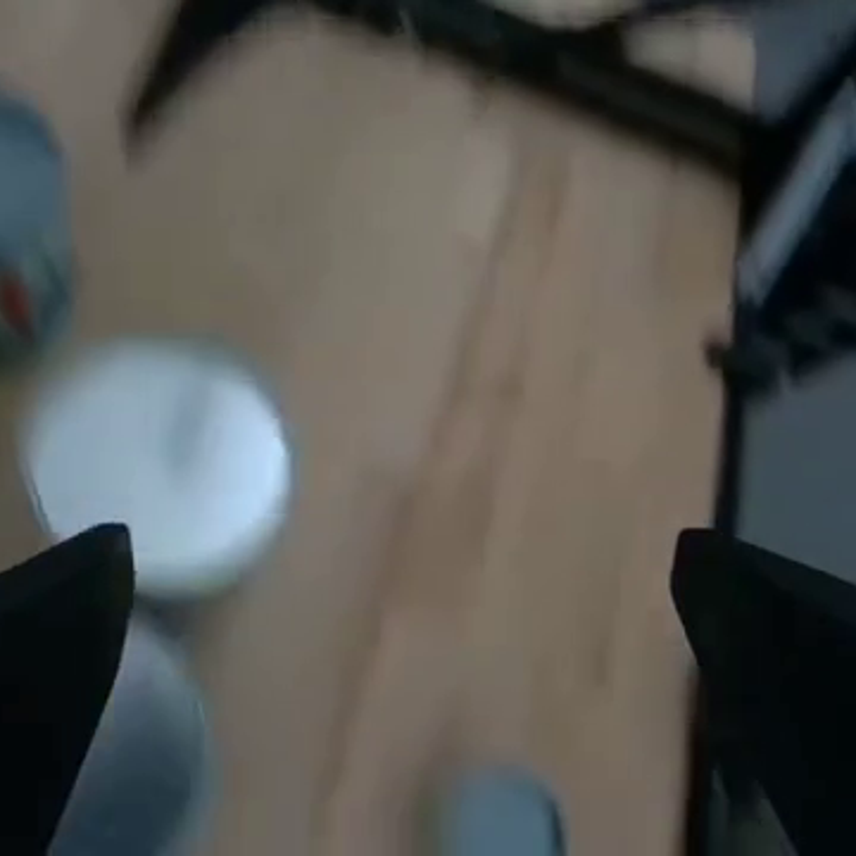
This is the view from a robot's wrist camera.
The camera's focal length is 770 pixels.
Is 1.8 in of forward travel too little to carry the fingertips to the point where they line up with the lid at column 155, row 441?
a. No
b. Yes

b

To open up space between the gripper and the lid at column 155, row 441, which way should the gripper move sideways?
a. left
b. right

b

